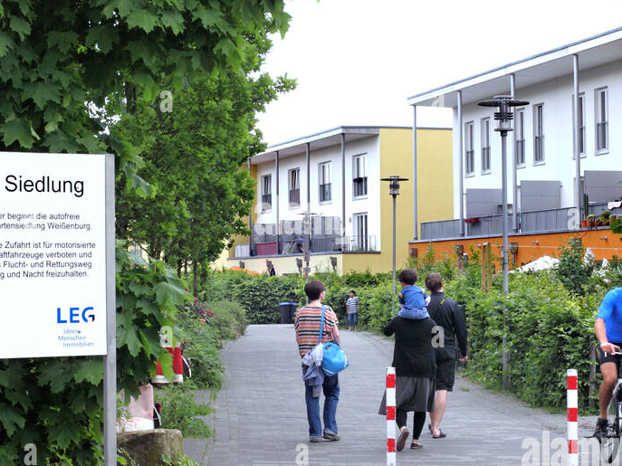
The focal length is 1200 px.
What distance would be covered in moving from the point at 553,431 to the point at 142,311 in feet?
29.3

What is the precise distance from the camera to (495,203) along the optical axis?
49.2 m

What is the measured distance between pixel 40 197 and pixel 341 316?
44018mm

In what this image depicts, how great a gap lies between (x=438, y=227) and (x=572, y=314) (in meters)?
35.6

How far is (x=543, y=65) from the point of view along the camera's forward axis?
4431cm

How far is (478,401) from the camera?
59.2 ft

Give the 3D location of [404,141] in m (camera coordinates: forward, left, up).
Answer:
(62.04, -4.79, 4.70)

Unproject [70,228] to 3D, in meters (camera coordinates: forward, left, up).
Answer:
(6.22, 1.25, 0.02)

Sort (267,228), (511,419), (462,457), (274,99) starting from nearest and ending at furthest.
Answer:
(462,457) → (511,419) → (274,99) → (267,228)

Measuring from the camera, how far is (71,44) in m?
6.67

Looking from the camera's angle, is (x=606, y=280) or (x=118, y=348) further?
(x=606, y=280)

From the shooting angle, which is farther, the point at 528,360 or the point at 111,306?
the point at 528,360

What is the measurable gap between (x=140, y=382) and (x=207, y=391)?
41.3 feet

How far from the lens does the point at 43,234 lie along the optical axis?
617 cm

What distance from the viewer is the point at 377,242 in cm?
6181

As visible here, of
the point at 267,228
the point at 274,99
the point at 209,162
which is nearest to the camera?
the point at 209,162

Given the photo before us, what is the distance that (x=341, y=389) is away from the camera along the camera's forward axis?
20.3m

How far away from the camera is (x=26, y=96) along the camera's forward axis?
638 centimetres

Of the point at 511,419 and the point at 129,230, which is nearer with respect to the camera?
the point at 511,419

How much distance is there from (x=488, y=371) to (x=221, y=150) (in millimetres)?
6607

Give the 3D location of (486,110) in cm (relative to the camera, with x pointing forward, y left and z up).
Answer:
(5116, -744, 517)

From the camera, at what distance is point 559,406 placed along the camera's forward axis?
1650cm

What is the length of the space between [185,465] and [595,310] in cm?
910
